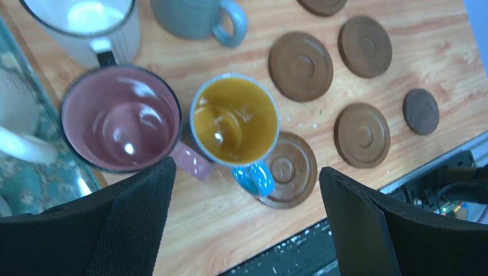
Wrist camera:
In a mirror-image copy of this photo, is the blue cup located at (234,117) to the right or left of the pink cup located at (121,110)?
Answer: Left.
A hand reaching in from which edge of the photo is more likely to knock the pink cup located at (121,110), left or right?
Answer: Left.
